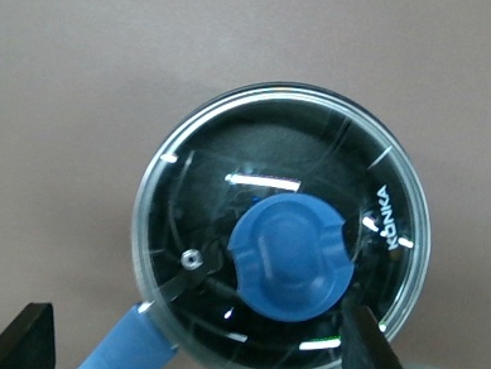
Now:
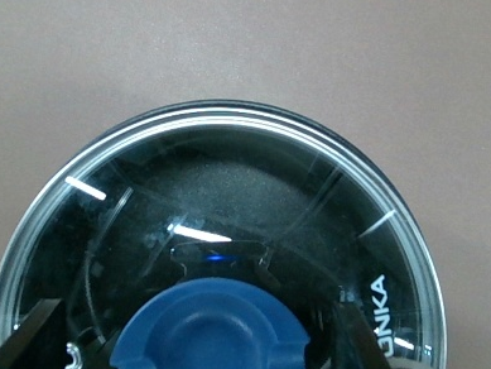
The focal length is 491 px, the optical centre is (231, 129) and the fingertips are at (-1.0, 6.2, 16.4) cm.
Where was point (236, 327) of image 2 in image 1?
[298, 220]
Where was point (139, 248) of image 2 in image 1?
[225, 186]
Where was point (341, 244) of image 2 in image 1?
[354, 170]
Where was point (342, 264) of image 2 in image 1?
[357, 181]
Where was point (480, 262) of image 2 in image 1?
[456, 176]
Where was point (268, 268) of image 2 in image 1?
[307, 190]
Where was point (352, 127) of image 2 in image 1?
[354, 87]
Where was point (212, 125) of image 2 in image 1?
[257, 101]
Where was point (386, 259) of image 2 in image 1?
[386, 176]
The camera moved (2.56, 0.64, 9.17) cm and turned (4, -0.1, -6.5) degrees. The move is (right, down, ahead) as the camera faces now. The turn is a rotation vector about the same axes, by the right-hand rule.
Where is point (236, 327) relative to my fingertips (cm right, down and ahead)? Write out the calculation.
In image 1: (298, 220)
Lens distortion: small
Corrected for the turn = (298, 220) rotated by (-4, 0.1, 6.5) degrees = (287, 263)
Parallax in y = 263 − 327 = -64 px
Pixels from centre = 263 − 129 = 134 px
Depth = (focal length × move down − pixels from centre × move ahead) / parallax = (491 × 0.64 − 134 × 9.17) / (-64) = (314.24 − 1228.78) / (-64) = -914.54 / (-64) = 14.3 cm
Right of the camera = (x − centre x) × depth / focal length = (236 − 231) × 14.3 / 491 = 0.1 cm
Down from the camera = (y − centre y) × depth / focal length = (327 − 129) × 14.3 / 491 = 5.8 cm
From the fingertips = (right, down, depth) − fingertips = (0.1, 5.8, 14.3) − (-1.0, 6.2, 16.4) = (1.1, -0.4, -2.1) cm
Between the fingers? yes
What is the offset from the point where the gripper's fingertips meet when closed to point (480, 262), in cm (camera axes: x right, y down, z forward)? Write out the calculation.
In image 1: (456, 176)
Lens distortion: small
Corrected for the turn = (456, 176) rotated by (-4, 0.1, 6.5) degrees = (451, 237)
Parallax in x = 451 − 480 = -29 px
Pixels from centre = 451 − 231 = 220 px
Depth = (focal length × move right − pixels from centre × move ahead) / parallax = (491 × 2.56 − 220 × 9.17) / (-29) = (1256.96 − 2017.4) / (-29) = -760.44 / (-29) = 26.2 cm
Right of the camera ≈ 13.4 cm
Down from the camera ≈ 7.2 cm
From the fingertips = (right, down, depth) − fingertips = (13.4, 7.2, 26.2) − (-1.0, 6.2, 16.4) = (14.4, 1.0, 9.8) cm
Between the fingers? no
